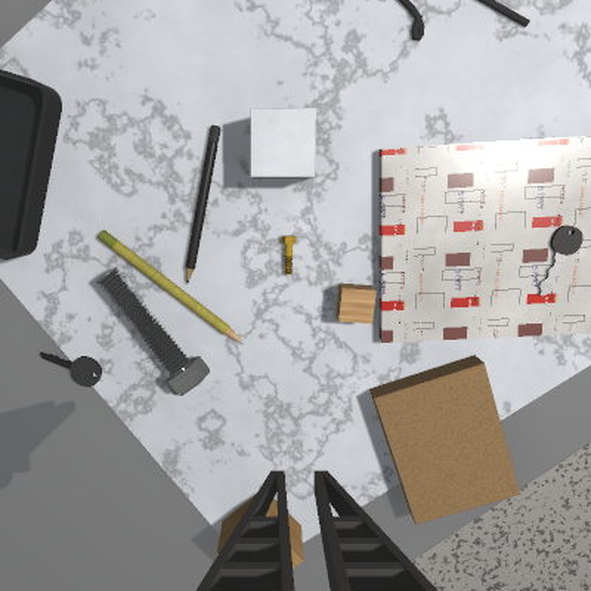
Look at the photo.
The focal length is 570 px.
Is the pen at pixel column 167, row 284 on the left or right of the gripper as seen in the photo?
left
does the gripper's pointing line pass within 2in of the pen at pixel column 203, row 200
no
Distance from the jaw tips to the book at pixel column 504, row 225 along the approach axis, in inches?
10.4in
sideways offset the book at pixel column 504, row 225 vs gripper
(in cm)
16.1cm to the right
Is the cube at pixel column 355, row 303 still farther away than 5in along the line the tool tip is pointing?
yes
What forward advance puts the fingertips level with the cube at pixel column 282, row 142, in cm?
23.6cm
